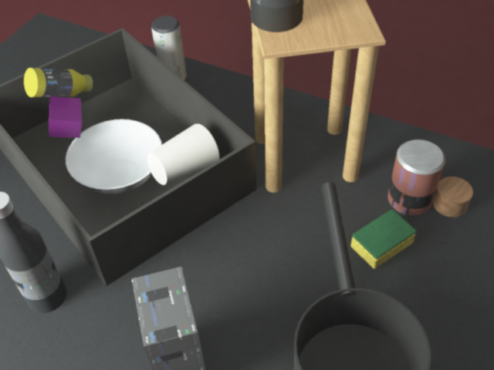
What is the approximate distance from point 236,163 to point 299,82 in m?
1.542

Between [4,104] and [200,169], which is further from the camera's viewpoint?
[4,104]

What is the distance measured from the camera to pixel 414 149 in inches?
38.90

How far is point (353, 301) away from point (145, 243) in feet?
1.074

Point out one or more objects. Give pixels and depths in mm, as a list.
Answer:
- sponge (383,238): 973 mm
- bottle (55,82): 1079 mm

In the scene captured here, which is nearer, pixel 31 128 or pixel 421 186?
pixel 421 186

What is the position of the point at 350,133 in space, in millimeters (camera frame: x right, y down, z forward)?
(166, -83, 1013)

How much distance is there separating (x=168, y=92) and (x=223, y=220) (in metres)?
0.283

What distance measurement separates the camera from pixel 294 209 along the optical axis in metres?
1.057

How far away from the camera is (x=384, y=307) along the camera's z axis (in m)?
0.855

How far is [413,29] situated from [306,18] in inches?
75.87

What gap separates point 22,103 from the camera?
115.4cm

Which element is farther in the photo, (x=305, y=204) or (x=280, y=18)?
(x=305, y=204)

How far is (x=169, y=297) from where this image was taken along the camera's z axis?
0.762 metres

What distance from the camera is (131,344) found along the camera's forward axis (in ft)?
2.974

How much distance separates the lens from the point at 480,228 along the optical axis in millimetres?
1020

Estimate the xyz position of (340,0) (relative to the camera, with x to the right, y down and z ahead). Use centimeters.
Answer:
(13.9, -27.4, 93.3)

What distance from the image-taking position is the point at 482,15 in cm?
273.3
